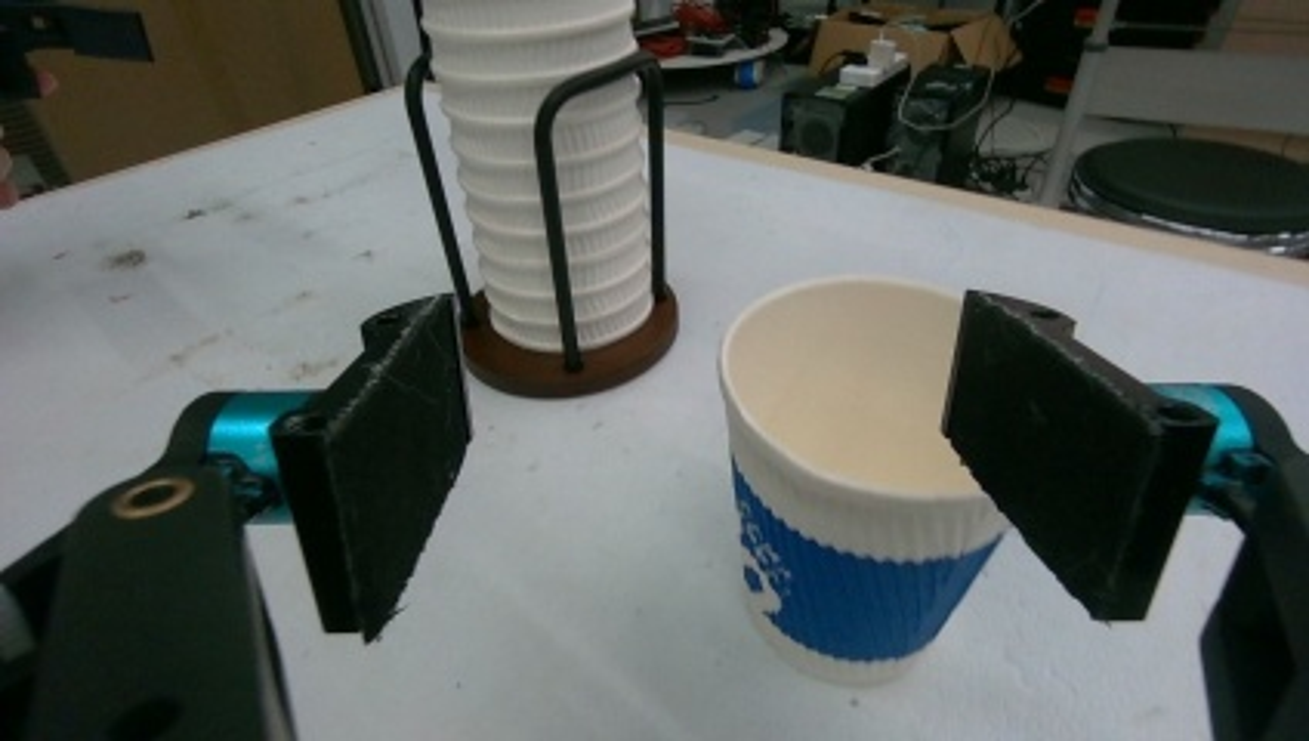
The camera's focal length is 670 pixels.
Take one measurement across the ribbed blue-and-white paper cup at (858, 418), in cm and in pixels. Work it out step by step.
Actual size ≈ 10.8 cm
Edges: (841, 278), (890, 676)
Size in the image = √((890 − 841)² + (676 − 278)²) = 401 px
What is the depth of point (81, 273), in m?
0.412
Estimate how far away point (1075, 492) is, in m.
0.080
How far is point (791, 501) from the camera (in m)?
0.142
